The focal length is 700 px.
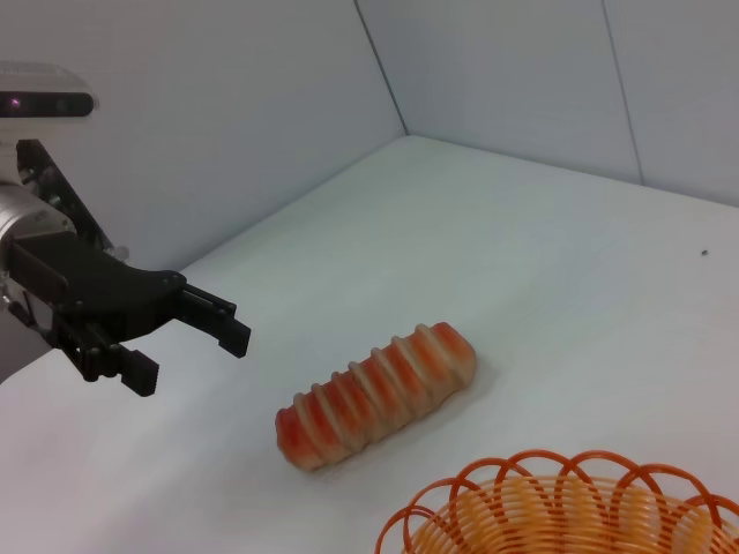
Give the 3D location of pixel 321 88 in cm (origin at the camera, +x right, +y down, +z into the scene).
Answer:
(-7.2, -24.7, 90.7)

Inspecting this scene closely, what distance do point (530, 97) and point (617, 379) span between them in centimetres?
33.9

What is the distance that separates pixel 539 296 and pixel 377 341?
13.7 cm

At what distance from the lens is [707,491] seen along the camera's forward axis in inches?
12.81

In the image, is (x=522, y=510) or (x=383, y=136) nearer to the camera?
(x=522, y=510)

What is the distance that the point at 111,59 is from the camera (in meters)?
0.791

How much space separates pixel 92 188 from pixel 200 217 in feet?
0.427

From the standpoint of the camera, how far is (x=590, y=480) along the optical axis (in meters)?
0.363

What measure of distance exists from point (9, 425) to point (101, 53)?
0.412m

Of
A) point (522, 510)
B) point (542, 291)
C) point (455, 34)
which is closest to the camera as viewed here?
point (522, 510)

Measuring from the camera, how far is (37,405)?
29.07 inches

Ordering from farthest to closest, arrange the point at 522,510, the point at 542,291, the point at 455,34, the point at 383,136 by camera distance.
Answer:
the point at 383,136
the point at 455,34
the point at 542,291
the point at 522,510

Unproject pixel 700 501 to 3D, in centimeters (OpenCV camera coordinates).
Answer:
(15.1, 10.4, 32.9)

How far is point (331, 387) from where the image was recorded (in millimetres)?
479

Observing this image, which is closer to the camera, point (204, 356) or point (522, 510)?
point (522, 510)

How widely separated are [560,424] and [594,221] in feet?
0.754

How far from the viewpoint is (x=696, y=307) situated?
0.459 metres

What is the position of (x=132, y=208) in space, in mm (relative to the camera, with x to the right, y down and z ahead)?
(-296, -85, 851)

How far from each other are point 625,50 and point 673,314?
0.211 metres

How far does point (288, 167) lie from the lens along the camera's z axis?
3.034 feet

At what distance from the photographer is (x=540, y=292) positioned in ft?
1.779

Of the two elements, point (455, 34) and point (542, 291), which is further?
point (455, 34)

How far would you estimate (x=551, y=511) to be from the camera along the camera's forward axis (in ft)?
1.174
